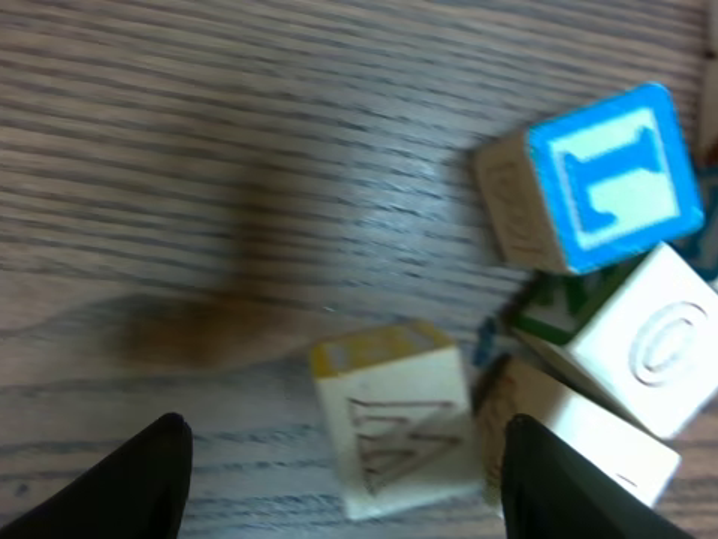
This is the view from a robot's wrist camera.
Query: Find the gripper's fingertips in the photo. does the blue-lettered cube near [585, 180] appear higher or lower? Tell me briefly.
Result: In the photo, the blue-lettered cube near [585, 180] appears higher than the gripper's fingertips.
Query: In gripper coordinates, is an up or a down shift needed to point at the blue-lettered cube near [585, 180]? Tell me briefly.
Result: Shift up.
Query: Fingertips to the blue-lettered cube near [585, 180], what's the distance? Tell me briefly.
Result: Something like 2.8 in.
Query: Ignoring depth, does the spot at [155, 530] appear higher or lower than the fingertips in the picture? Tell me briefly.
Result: In the picture, the spot at [155, 530] appears lower than the fingertips.
